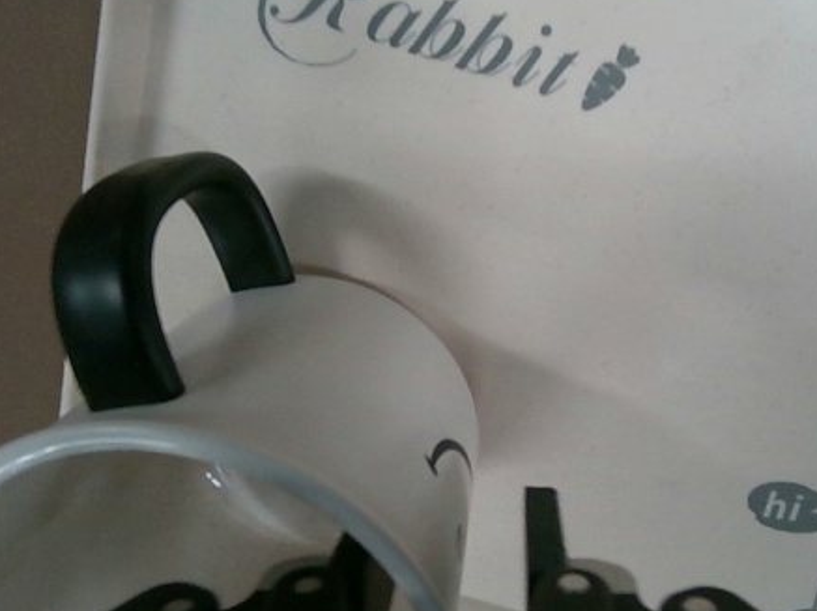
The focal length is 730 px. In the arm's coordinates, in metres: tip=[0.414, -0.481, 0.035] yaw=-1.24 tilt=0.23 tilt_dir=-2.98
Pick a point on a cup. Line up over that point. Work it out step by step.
Cup: pixel (301, 441)
Going straight down, the gripper lands at: (457, 554)
Error right in the image ~ -0.020 m
Error up in the image ~ 0.050 m
Image right, in the arm's axes = (cos(yaw), sin(yaw)) = (cos(-1.24), sin(-1.24)) = (0.325, -0.946)
Image up, in the arm's axes = (-sin(yaw), cos(yaw)) = (0.946, 0.325)
Move = error right * image right + error up * image up = -0.020 * (0.325, -0.946) + 0.050 * (0.946, 0.325) = (0.041, 0.035) m
Target = tip + move = (0.414, -0.481) + (0.041, 0.035) = (0.455, -0.446) m
Distance to move = sqrt(0.041**2 + 0.035**2) = 0.054 m
Lined up before the move (within 0.02 m)? 0.054 >= 0.02, so no
